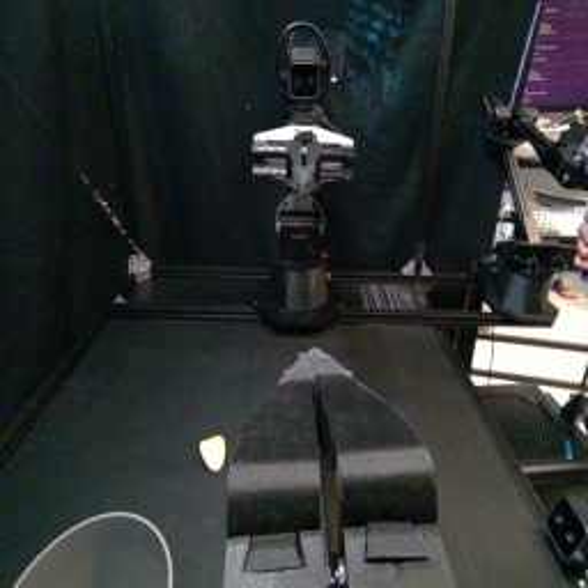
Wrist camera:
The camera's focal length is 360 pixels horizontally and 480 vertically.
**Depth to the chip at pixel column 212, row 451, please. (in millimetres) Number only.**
494

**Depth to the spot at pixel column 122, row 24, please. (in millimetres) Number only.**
802

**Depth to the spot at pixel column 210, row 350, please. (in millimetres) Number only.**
682

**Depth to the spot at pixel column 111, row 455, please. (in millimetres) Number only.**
495

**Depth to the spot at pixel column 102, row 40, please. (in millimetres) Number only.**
774

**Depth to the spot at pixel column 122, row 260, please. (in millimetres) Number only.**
881

